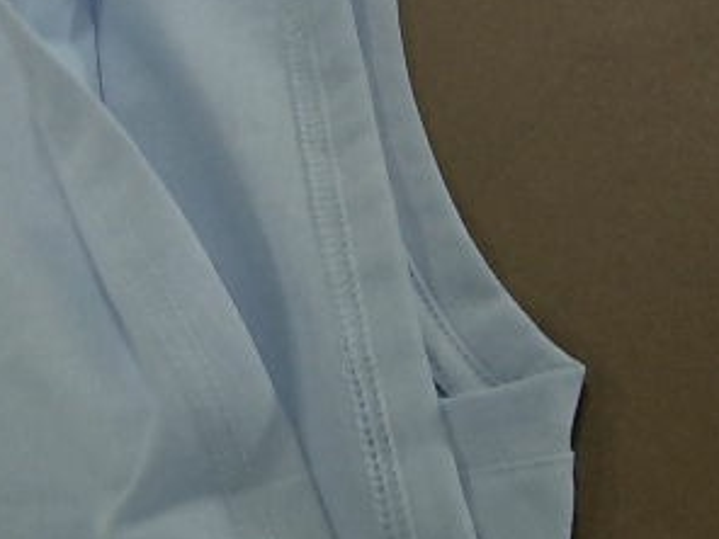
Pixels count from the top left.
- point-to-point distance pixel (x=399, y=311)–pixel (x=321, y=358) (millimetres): 21
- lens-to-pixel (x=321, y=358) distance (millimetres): 270
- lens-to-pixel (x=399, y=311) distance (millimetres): 268
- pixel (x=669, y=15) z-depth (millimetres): 277
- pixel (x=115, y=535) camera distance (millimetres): 269
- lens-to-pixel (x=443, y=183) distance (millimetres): 280
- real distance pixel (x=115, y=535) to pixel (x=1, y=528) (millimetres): 36
